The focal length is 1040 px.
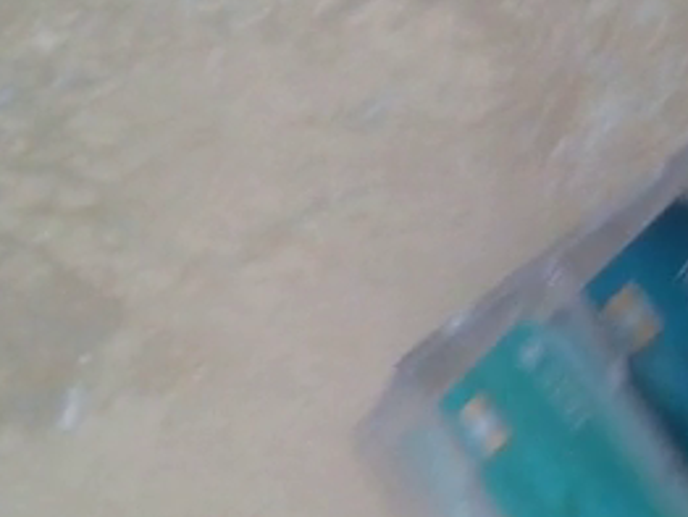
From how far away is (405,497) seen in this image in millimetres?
228

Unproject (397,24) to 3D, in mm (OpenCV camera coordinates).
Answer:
(14, -56, 259)

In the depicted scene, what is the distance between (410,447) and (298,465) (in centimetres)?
2.6

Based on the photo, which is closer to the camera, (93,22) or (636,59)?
(636,59)

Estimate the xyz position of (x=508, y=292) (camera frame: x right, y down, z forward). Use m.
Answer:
(0.038, 0.008, 0.236)

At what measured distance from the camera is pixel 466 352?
0.234 meters

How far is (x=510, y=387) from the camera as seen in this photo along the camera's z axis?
0.192 meters

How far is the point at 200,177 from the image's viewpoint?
256mm

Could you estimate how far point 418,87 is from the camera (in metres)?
0.253

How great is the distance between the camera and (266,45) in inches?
10.34

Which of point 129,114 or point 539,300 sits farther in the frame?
point 129,114

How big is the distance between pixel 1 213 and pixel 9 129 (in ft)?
0.070

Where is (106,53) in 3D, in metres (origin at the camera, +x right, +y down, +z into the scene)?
(-0.057, -0.049, 0.269)

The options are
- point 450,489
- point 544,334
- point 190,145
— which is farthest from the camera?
point 190,145

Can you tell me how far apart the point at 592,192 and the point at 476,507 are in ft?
0.258

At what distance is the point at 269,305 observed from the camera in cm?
24.5

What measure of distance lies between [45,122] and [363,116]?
0.254 ft

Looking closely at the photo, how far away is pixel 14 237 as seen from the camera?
10.24 inches

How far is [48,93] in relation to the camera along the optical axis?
269 millimetres

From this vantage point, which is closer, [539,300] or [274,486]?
[539,300]

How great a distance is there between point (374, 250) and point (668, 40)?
0.285 ft

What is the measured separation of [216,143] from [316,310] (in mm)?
49

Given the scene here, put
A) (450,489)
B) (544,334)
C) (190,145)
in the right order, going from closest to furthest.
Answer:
1. (544,334)
2. (450,489)
3. (190,145)
